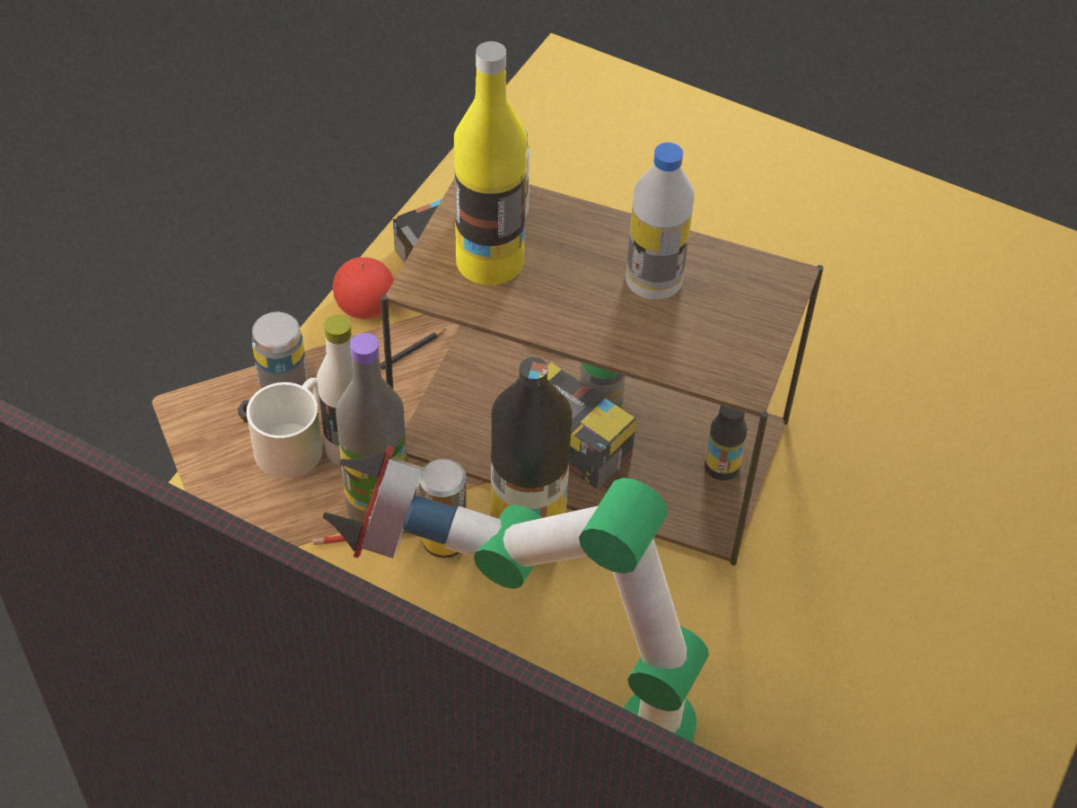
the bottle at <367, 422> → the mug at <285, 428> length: 0.27 m
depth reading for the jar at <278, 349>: 2.10 m
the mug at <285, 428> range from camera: 2.13 m
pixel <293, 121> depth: 3.50 m
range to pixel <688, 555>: 2.04 m
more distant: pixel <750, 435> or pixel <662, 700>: pixel <750, 435>
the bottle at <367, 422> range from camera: 1.89 m
